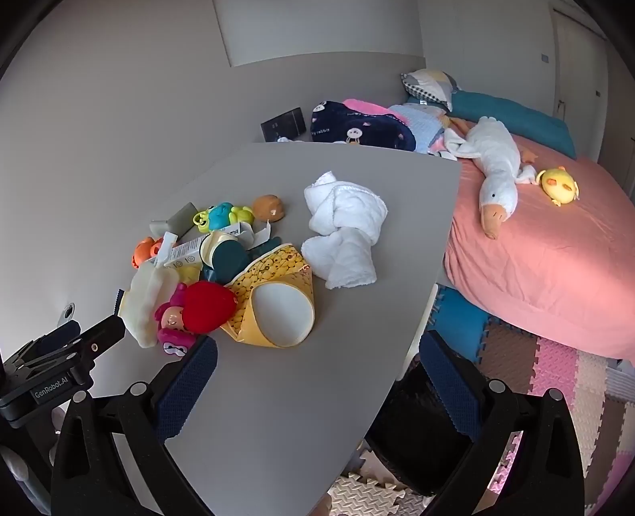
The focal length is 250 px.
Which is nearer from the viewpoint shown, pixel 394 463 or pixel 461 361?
pixel 461 361

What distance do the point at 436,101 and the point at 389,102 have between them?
17.26 inches

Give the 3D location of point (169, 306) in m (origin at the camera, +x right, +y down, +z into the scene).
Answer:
(-0.130, 0.041, 0.185)

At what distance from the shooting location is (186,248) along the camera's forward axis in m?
0.24

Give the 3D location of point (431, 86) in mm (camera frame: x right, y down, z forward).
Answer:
(793, -1206, 1274)

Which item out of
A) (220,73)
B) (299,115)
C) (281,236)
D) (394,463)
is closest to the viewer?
(281,236)

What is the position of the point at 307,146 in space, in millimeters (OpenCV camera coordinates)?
(-21, -230, 472)

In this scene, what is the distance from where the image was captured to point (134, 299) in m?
0.19

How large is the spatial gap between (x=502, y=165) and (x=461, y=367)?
94.8 cm

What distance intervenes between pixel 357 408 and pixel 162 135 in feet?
1.75

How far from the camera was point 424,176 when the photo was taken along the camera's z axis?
320 millimetres

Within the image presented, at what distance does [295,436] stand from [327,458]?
0.03 metres

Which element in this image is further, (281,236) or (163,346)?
(281,236)

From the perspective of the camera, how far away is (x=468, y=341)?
821 millimetres

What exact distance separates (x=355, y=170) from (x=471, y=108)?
1.64 metres

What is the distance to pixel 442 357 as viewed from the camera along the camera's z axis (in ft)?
0.26

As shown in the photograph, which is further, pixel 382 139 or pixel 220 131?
pixel 382 139

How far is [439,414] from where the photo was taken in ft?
2.06

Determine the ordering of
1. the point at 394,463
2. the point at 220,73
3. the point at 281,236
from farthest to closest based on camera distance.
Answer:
the point at 394,463
the point at 220,73
the point at 281,236

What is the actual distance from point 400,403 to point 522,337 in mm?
620

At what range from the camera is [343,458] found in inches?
4.56

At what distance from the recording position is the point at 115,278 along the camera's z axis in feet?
0.94

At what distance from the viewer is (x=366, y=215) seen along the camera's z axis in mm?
206
